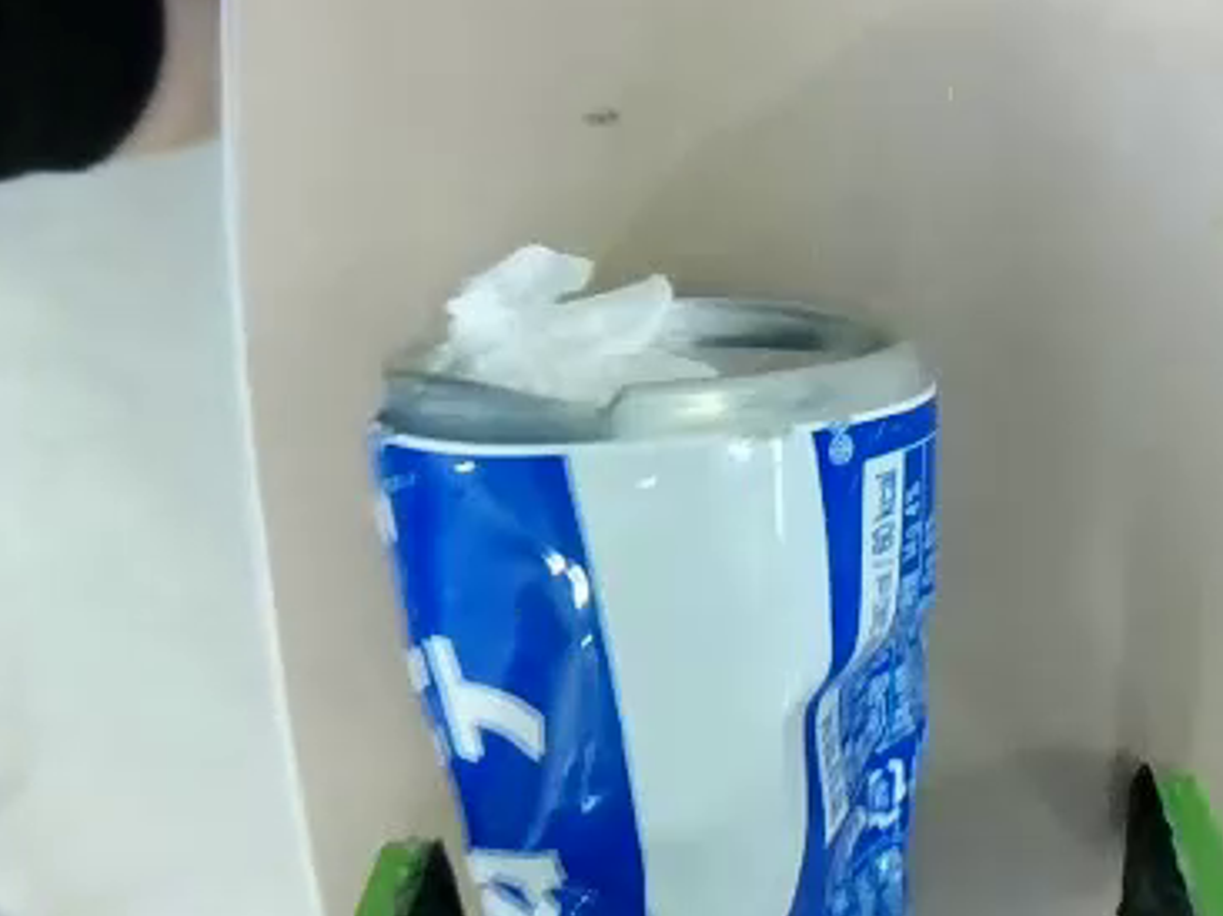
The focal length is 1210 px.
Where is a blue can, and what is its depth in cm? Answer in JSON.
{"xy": [666, 586], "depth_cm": 9.0}
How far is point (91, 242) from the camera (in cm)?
107.7
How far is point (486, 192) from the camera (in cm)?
13.2
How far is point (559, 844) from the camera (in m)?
0.099
